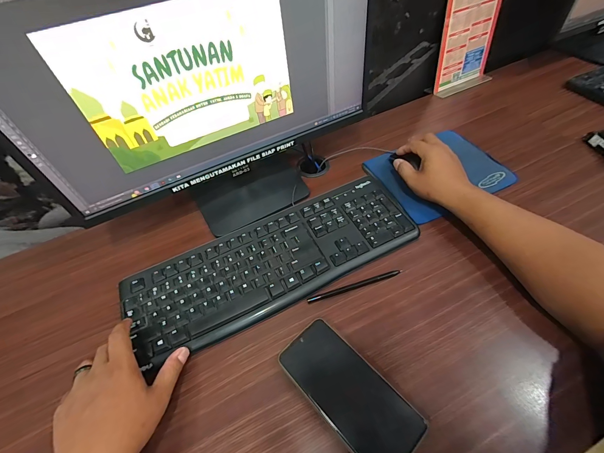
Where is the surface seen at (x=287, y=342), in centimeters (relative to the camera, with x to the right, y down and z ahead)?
(-1.8, 14.7, 37.0)

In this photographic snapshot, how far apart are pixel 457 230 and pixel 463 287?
0.323ft

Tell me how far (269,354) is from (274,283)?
0.299 ft

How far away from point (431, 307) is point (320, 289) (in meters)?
0.149

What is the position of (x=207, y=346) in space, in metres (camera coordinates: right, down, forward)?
(-0.121, 0.155, 0.378)

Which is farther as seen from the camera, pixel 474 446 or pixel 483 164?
pixel 483 164

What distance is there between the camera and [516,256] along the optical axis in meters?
0.377

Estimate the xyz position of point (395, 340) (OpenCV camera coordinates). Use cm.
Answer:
(11.6, 14.2, 36.5)

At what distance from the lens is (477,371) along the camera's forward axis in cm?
33.6

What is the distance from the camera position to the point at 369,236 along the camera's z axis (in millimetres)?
446

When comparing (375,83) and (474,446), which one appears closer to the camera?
(474,446)

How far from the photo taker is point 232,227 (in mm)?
498

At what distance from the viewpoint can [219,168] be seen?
475 mm

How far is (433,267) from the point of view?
1.381 ft

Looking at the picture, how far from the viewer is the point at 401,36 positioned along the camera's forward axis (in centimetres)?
59.3

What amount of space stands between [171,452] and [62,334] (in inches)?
9.62

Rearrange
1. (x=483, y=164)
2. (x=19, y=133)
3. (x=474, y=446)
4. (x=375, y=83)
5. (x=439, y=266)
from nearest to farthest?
(x=474, y=446), (x=19, y=133), (x=439, y=266), (x=483, y=164), (x=375, y=83)

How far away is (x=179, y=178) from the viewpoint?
454 mm

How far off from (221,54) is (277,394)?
0.420 m

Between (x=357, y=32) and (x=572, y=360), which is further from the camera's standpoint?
(x=357, y=32)

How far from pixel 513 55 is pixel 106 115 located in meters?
0.910

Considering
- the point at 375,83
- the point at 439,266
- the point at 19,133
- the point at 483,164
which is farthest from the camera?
the point at 375,83

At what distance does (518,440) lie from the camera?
0.297 meters
